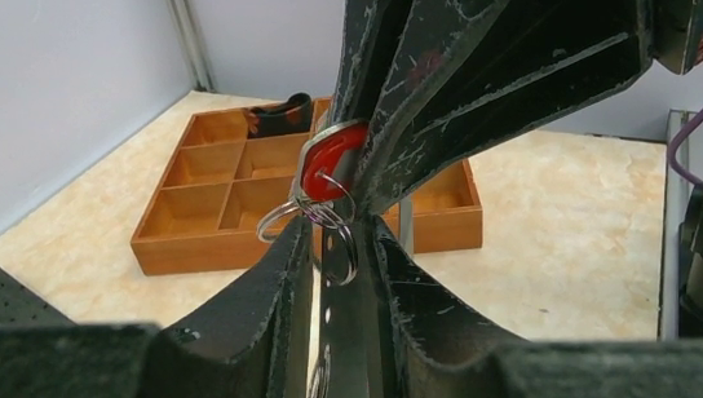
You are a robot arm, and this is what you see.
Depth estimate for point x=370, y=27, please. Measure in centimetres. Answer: 11.1 centimetres
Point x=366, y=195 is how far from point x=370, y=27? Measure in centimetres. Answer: 4.3 centimetres
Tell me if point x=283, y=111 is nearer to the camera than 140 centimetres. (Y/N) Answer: Y
